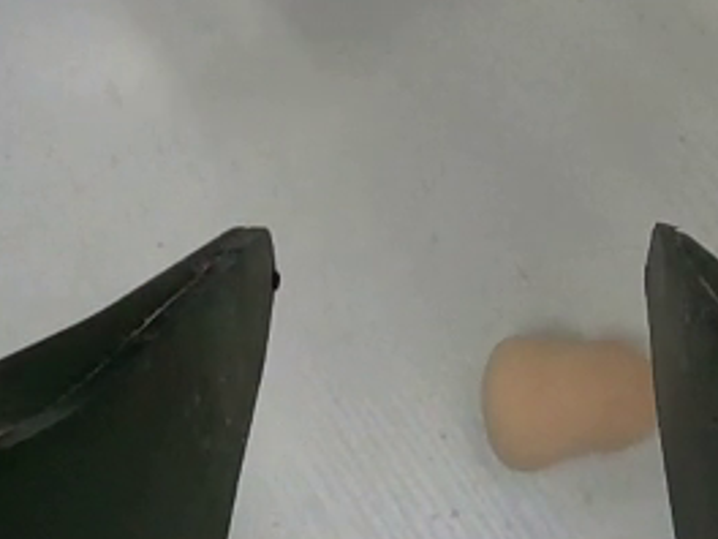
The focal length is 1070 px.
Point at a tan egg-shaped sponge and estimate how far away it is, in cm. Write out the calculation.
Pixel: (567, 396)
Edge pixels: (560, 333), (575, 455)
Apparent span = sqrt((575 - 560)**2 + (455 - 333)**2) = 123 px
Physical span ~ 3.5 cm
Distance from the camera = focal length * physical span / apparent span = 1070 * 3.5 / 123 = 30.4 cm
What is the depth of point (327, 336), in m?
0.358
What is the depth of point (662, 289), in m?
0.142
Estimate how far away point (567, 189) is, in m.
0.353
